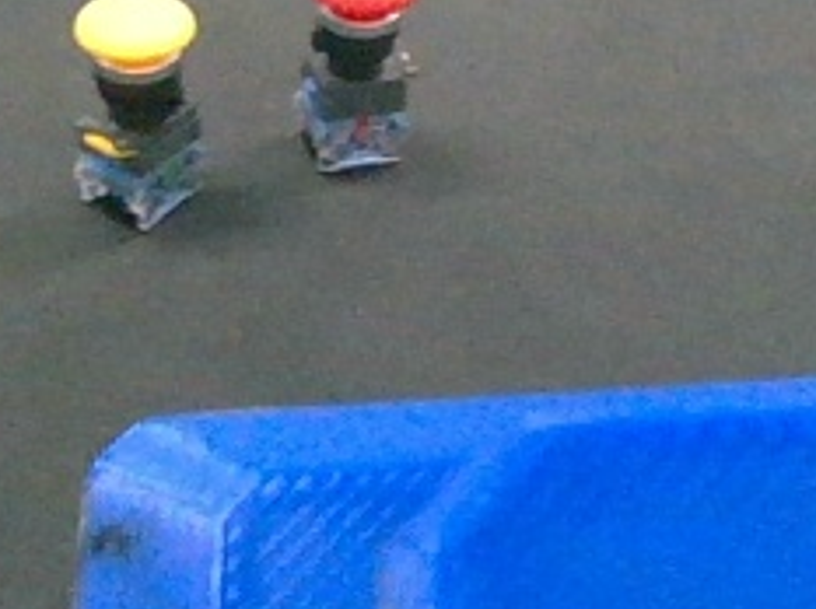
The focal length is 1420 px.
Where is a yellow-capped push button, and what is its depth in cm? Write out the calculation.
Pixel: (134, 33)
Endpoints: (75, 33), (194, 33)
Span in pixels = 194 - 75 = 119 px
Real span ≈ 3.9 cm
Depth = focal length · real span / span in pixels = 1420 · 3.9 / 119 = 46.5 cm
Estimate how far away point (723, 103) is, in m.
0.612
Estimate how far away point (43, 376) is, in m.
0.449
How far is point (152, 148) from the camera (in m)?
0.487
